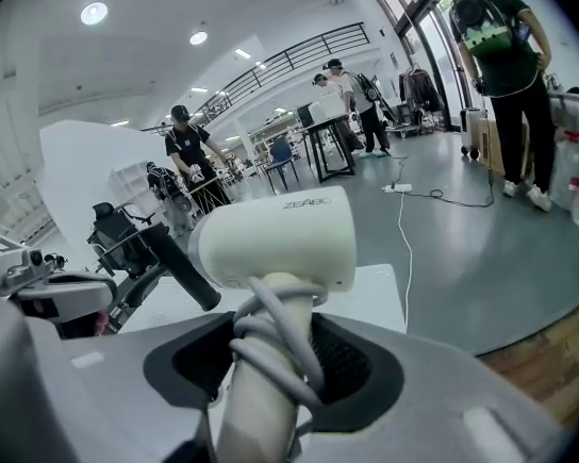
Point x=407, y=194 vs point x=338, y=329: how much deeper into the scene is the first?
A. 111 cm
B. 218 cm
A. 111 cm
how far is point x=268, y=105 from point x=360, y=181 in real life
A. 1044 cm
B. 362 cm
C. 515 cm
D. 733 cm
C. 515 cm
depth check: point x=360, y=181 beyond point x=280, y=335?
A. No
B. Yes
B. Yes
